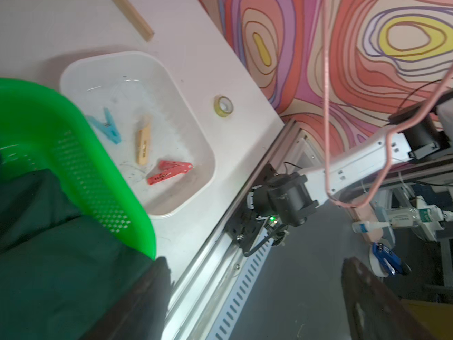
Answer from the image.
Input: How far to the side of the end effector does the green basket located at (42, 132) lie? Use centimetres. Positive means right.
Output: -26.8
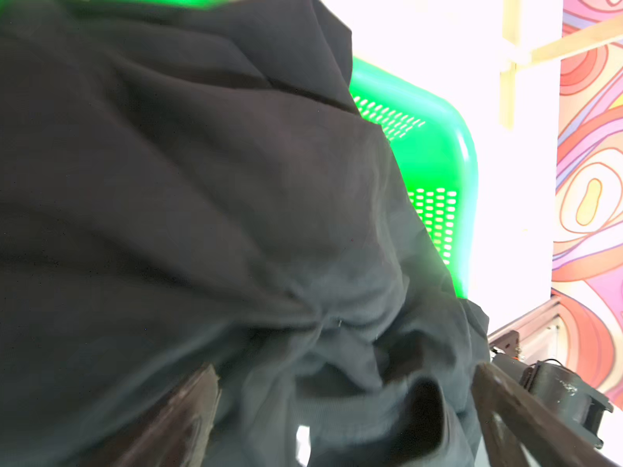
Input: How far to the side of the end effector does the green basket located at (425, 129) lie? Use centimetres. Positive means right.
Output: 7.7
